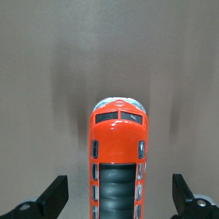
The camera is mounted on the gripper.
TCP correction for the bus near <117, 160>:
0.0 centimeters to the left / 2.9 centimeters up.
